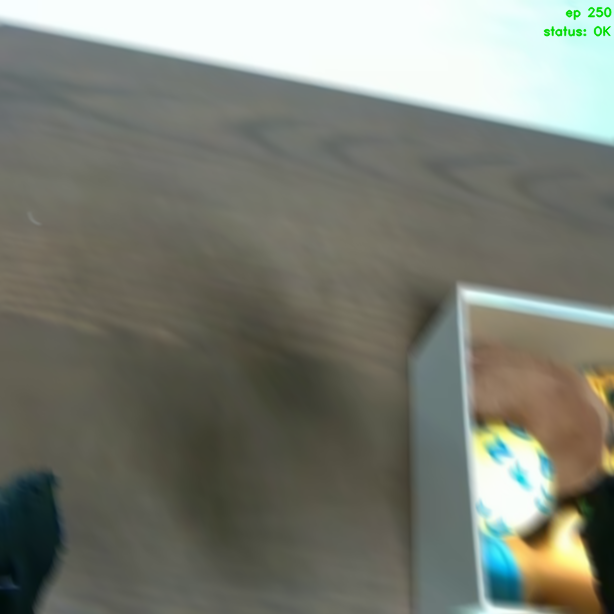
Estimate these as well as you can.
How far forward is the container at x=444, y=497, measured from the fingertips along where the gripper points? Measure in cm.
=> Approx. 17.0 cm.
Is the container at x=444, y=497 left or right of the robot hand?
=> Hmm, right.
